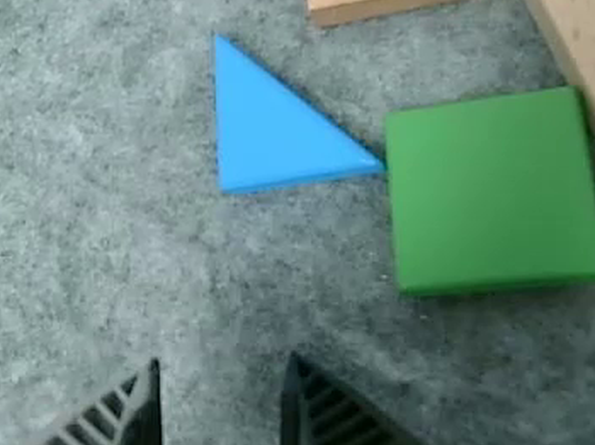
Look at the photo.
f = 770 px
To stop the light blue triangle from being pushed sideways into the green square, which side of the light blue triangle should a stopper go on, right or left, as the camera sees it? right
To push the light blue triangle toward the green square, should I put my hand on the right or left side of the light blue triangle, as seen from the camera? left
